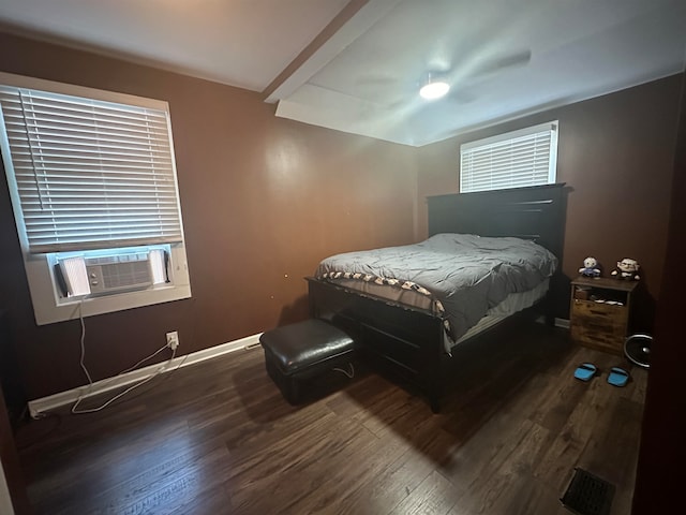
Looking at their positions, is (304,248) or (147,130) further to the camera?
(304,248)

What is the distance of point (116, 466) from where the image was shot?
4.86 ft

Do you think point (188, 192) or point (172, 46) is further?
point (188, 192)

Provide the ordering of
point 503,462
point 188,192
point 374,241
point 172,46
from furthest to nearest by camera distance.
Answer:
point 374,241
point 188,192
point 172,46
point 503,462

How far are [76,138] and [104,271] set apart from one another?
0.98 m

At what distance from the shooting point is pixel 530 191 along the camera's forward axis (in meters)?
3.13

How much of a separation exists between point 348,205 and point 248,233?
1384 mm

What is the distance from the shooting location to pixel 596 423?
1.63 metres

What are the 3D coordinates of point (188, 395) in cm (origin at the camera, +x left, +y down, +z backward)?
(117, 104, -206)

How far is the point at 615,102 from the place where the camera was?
8.49 ft

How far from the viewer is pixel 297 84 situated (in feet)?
8.05

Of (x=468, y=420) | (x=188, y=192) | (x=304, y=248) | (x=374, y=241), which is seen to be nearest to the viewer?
(x=468, y=420)

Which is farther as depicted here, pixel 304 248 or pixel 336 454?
pixel 304 248

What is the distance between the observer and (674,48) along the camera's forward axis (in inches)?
80.0

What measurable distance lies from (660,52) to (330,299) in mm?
3247

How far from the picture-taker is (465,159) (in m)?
3.84

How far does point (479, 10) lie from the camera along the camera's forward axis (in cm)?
169

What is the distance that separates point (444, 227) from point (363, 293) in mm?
2398

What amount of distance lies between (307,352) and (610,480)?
5.49 feet

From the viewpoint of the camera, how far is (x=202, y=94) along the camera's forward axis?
243 centimetres

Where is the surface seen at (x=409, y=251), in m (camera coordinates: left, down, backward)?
(-0.78, -0.07, -3.16)

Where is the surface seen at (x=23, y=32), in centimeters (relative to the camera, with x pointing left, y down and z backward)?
(206, -145, -176)

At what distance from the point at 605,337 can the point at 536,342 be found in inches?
20.5
